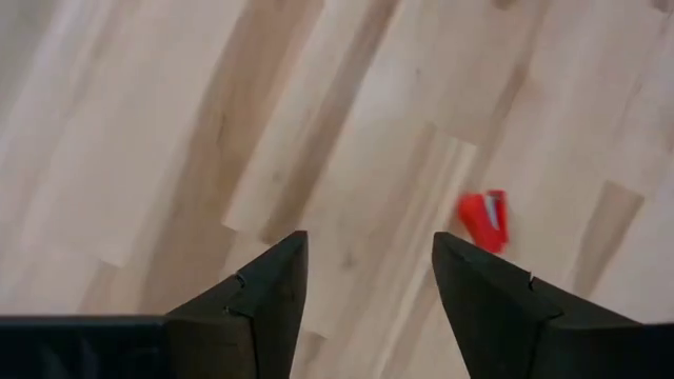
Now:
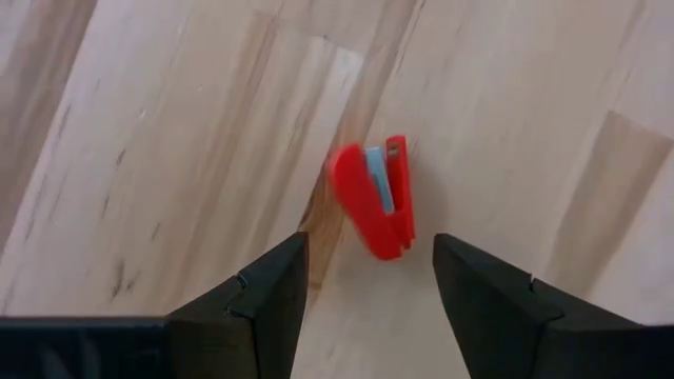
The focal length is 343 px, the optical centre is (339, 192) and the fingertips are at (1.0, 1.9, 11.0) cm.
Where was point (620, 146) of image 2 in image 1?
[613, 200]
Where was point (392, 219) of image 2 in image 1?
[497, 232]
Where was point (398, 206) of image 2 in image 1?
[500, 226]
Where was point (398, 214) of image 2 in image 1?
[500, 230]
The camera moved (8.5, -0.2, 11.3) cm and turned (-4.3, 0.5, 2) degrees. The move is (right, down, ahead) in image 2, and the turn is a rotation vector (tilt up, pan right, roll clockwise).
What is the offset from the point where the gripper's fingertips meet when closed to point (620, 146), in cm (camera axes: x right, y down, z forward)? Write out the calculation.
In image 1: (613, 200)
Lens distortion: small, but there's too little parallax to triangulate reliably
Estimated depth ≈ 14.2 cm
Right of the camera ≈ 11.8 cm
Down from the camera ≈ -1.9 cm
From the fingertips = (right, down, depth) − fingertips = (11.8, -1.9, 14.2) − (1.0, 1.9, 11.0) = (10.8, -3.8, 3.2) cm
Between the fingers? no
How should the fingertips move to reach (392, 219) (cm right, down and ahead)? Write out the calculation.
In image 1: (497, 232)
Lens distortion: small
Without the rotation = (497, 232) rotated by (4.3, -0.5, -2) degrees = (493, 201)
Disparity in x = 493 − 392 = 101 px
Pixels from centre = 493 − 339 = 154 px
Depth = (focal length × move right − pixels from centre × move ahead) ÷ disparity = (343 × 8.5 − 154 × 11.3) ÷ 101 = (2915.5 − 1740.2) ÷ 101 = 1175.3 ÷ 101 = 11.6 cm
Right of the camera = (x − centre x) × depth ÷ focal length = (392 − 339) × 11.6 ÷ 343 = 1.8 cm
Down from the camera = (y − centre y) × depth ÷ focal length = (219 − 192) × 11.6 ÷ 343 = 0.9 cm
From the fingertips = (right, down, depth) − fingertips = (1.8, 0.9, 11.6) − (1.0, 1.9, 11.0) = (0.8, -1.0, 0.6) cm
Between the fingers? maybe
